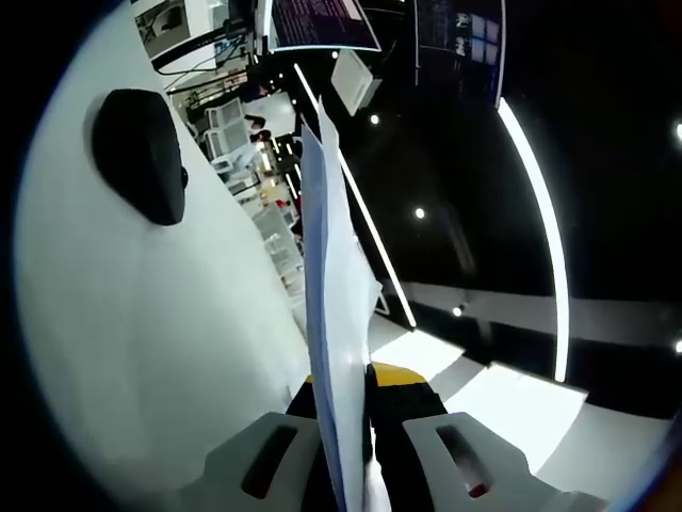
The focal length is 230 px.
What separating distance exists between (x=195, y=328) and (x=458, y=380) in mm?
3686

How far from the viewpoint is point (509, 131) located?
121.4cm

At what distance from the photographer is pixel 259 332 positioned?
9.94 inches

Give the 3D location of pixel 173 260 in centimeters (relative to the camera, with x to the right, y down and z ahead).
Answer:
(-12.3, 0.3, 10.9)

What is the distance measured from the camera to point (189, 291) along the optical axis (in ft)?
0.386

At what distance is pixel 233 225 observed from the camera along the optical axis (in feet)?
1.283

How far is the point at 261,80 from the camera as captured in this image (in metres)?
2.637

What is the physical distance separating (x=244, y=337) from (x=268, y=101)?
23.370ft

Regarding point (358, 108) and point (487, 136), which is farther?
point (358, 108)

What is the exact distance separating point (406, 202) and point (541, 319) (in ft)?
8.448

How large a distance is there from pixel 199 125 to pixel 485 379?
217.99 inches

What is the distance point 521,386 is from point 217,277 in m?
3.452

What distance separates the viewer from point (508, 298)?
229.9cm

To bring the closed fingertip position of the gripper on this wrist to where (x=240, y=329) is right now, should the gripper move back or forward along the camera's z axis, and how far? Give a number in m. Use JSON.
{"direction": "forward", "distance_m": 0.063}

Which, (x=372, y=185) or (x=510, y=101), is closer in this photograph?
(x=510, y=101)

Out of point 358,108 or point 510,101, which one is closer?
point 510,101

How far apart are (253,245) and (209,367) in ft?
1.718

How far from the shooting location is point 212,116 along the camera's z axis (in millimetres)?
2129

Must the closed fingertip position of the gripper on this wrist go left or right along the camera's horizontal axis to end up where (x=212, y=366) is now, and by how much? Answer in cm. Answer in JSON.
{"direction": "left", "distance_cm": 8.7}

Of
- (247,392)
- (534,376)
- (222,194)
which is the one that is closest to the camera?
(247,392)

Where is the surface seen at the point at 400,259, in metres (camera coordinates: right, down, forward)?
(0.763, 0.062, 4.298)

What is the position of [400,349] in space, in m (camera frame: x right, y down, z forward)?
(0.828, 1.940, 4.382)

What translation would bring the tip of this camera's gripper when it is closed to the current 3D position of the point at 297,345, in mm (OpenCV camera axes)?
(-153, 170, 390)

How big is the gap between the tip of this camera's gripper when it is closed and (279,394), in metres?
0.137

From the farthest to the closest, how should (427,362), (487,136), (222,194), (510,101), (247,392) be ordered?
(427,362) → (487,136) → (510,101) → (222,194) → (247,392)

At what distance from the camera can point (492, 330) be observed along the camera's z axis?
2.737 m

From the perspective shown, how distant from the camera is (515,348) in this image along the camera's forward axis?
7.850 feet
